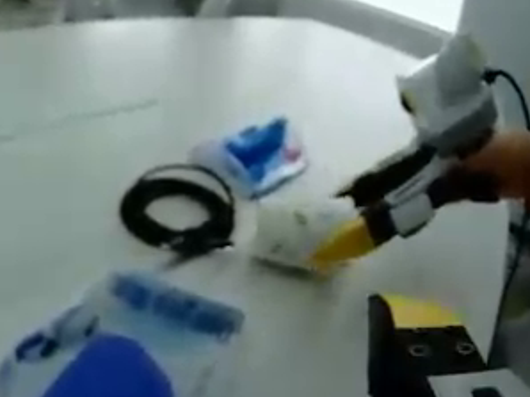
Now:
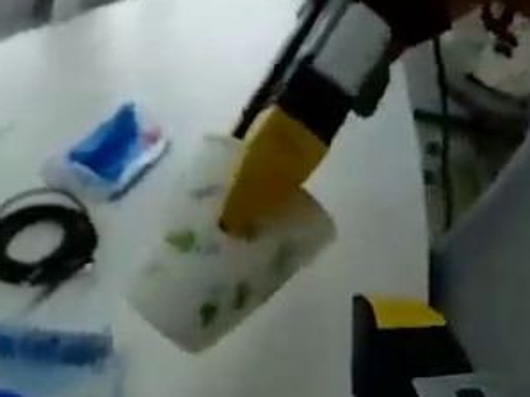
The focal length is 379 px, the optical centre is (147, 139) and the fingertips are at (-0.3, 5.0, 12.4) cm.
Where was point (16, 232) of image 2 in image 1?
[159, 198]
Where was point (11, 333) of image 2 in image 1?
[149, 287]
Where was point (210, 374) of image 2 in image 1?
[313, 374]
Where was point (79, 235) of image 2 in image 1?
[221, 219]
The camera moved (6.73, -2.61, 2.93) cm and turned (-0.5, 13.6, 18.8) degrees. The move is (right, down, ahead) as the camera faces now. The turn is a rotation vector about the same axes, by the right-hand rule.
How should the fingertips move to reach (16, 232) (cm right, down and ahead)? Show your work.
Match in image 1: (159, 198)
Lens distortion: too large to triangulate
Depth ≈ 34.5 cm
Right of the camera ≈ -12.7 cm
Down from the camera ≈ 9.0 cm
From the fingertips = (right, down, depth) - fingertips = (-12.7, 9.0, 34.5) - (-0.3, 5.0, 12.4) = (-12.4, 4.0, 22.1) cm
Between the fingers? no
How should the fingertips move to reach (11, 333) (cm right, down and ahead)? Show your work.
Match in image 1: (149, 287)
Lens distortion: too large to triangulate
Depth ≈ 21.4 cm
Right of the camera ≈ -8.9 cm
Down from the camera ≈ 12.8 cm
From the fingertips = (right, down, depth) - fingertips = (-8.9, 12.8, 21.4) - (-0.3, 5.0, 12.4) = (-8.6, 7.8, 9.0) cm
Between the fingers? no
